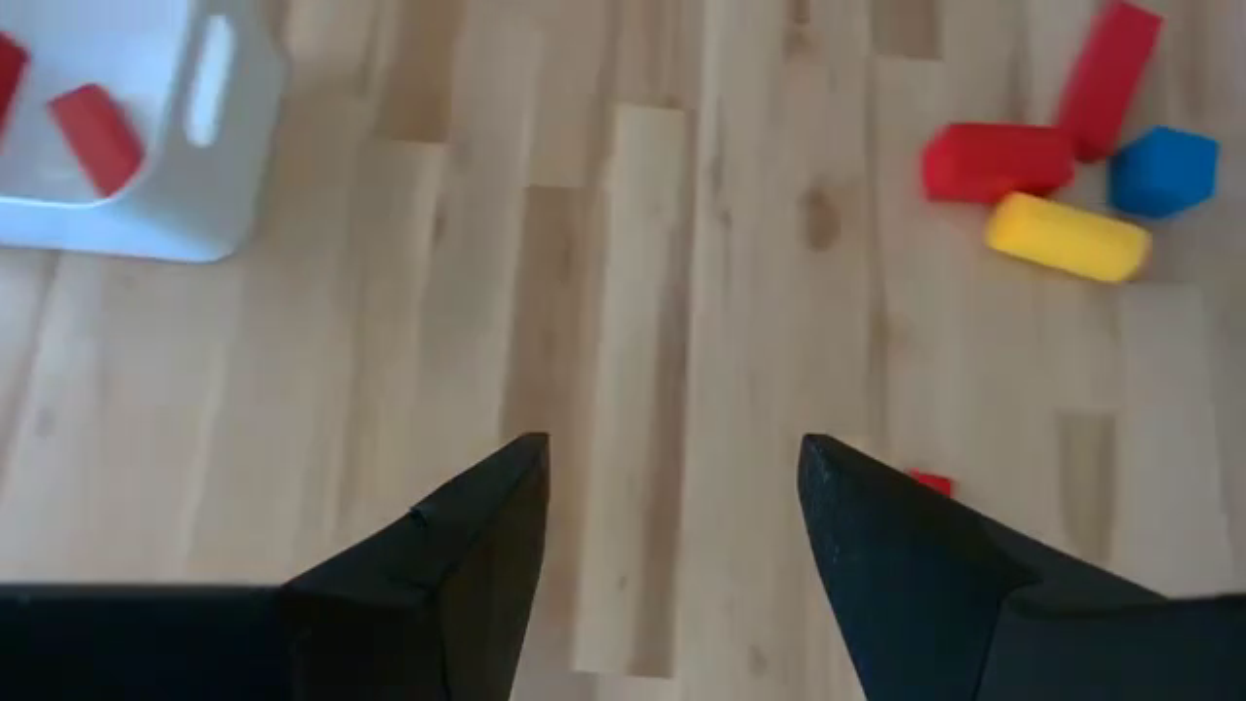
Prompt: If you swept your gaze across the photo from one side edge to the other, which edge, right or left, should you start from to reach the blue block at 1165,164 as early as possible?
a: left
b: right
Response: b

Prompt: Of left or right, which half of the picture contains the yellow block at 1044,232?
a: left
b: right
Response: b

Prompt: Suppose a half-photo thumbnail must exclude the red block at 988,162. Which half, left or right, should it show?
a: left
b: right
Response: a

